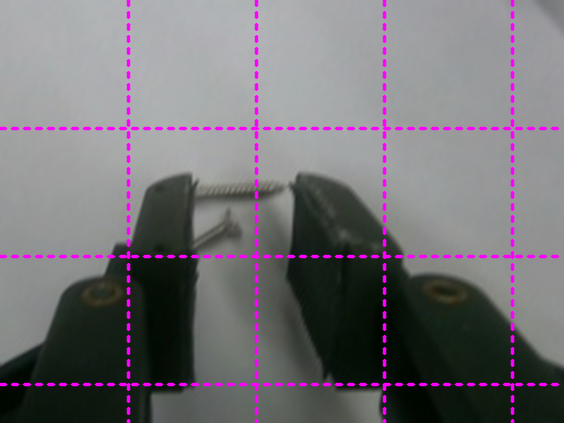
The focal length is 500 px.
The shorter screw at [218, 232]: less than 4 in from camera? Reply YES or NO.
NO
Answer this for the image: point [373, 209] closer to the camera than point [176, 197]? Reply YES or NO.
NO
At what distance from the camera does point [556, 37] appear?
5.4 in
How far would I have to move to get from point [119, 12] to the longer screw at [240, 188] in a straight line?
2.4 in
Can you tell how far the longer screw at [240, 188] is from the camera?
4.8 in
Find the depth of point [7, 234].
4.6 in
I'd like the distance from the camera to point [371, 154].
5.0 in
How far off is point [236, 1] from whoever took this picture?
5.3 in
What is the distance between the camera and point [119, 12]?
5.2 in
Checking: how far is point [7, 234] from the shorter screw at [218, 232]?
2.1 in
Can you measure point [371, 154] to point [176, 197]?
2.1 in
